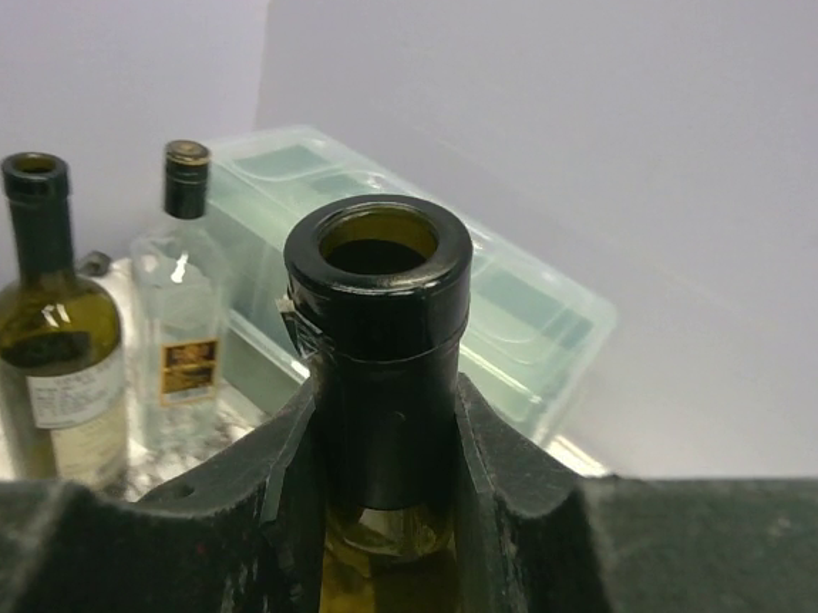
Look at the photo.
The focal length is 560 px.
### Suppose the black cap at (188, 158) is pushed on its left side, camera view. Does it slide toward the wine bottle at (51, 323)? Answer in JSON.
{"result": "no"}

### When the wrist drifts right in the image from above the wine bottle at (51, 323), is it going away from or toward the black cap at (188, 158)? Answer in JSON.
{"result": "toward"}

